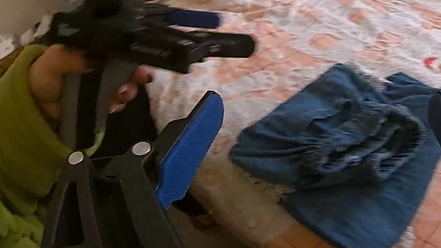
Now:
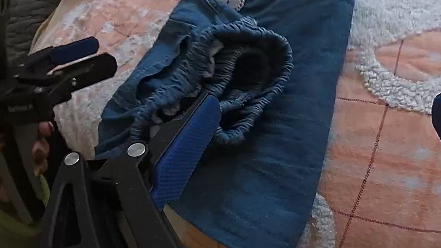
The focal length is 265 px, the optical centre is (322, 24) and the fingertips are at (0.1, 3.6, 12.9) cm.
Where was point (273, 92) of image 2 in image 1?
[409, 156]
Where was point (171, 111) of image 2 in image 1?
[341, 149]
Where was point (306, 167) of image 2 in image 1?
[413, 205]
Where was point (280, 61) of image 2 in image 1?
[413, 139]
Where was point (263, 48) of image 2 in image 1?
[406, 128]
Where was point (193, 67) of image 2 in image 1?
[368, 127]
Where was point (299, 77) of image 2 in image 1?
[419, 152]
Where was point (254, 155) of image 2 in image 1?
[381, 191]
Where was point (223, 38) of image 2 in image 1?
[390, 115]
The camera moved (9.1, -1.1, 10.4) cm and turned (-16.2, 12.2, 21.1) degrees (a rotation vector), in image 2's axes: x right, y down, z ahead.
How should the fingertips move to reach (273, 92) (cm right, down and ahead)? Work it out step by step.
Match in image 1: (409, 156)
Lens distortion: too large to triangulate
Depth by eye ≈ 15.9 cm
Right of the camera = (x − centre x) × depth / focal length = (273 − 322) × 15.9 / 265 = -2.9 cm
Down from the camera = (y − centre y) × depth / focal length = (92 − 24) × 15.9 / 265 = 4.1 cm
From the fingertips = (right, down, depth) − fingertips = (-2.9, 4.1, 15.9) − (0.1, 3.6, 12.9) = (-3.0, 0.5, 3.0) cm
Between the fingers? no
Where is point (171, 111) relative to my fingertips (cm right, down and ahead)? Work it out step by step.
Match in image 1: (341, 149)
Lens distortion: too large to triangulate
Depth by eye ≈ 13.7 cm
Right of the camera ≈ -9.3 cm
Down from the camera ≈ 5.4 cm
From the fingertips = (right, down, depth) − fingertips = (-9.3, 5.4, 13.7) − (0.1, 3.6, 12.9) = (-9.4, 1.8, 0.8) cm
Between the fingers? no
